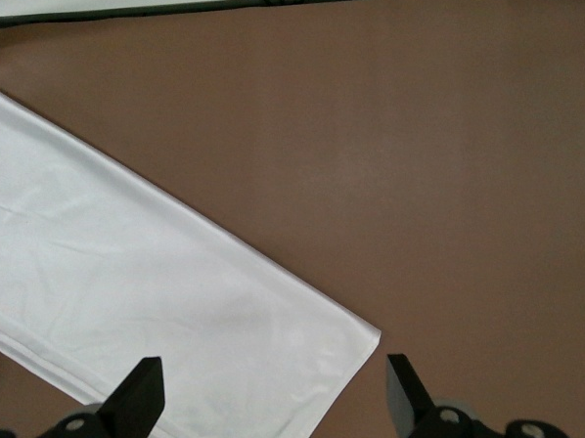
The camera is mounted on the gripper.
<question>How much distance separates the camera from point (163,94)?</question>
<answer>60.6 cm or so.</answer>
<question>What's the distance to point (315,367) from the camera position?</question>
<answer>Maybe 60.2 cm.</answer>
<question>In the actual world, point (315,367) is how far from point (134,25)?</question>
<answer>Around 61.7 cm, point to point.</answer>
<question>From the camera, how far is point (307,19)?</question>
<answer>Around 59.2 cm.</answer>
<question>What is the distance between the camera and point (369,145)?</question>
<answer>59.3 cm from the camera.</answer>
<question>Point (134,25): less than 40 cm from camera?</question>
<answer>No.</answer>
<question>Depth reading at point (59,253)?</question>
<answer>62.6 cm or so.</answer>
